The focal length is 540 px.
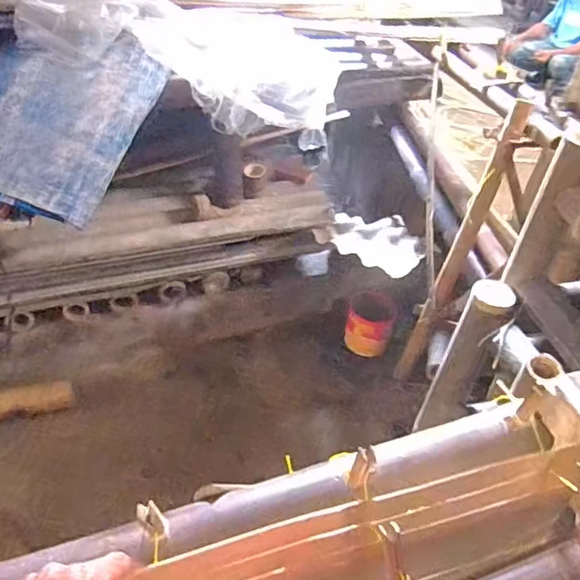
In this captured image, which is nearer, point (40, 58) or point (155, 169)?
point (40, 58)

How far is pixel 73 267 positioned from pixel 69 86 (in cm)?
46.0

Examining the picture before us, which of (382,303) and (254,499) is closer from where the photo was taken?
(254,499)

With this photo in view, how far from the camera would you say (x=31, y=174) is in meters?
1.100

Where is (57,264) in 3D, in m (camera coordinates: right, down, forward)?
(-0.590, -0.067, 1.380)

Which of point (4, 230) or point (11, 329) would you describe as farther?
point (11, 329)

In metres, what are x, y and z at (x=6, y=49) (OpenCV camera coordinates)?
(-0.601, -0.510, 1.114)

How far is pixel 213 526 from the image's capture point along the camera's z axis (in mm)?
503

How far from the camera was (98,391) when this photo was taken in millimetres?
1618

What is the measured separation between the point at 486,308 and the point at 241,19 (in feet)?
3.209

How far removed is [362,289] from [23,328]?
97.2cm

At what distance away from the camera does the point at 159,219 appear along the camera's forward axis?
5.179ft

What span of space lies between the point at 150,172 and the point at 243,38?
1.471 feet

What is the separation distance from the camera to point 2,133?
1.071 metres

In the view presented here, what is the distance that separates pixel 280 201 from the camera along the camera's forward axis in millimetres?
1584

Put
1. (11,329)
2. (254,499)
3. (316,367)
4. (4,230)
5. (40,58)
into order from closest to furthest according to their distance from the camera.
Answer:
1. (254,499)
2. (40,58)
3. (4,230)
4. (11,329)
5. (316,367)

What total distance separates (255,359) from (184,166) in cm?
63.6

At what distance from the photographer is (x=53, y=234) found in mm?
1379

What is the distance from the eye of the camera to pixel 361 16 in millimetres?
1675

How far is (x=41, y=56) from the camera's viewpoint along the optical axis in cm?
109.0

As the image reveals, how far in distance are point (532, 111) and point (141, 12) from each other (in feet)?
3.126

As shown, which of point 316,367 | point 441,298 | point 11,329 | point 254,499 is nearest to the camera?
point 254,499

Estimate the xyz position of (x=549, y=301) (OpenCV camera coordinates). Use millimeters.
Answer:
(488, 20, 1016)
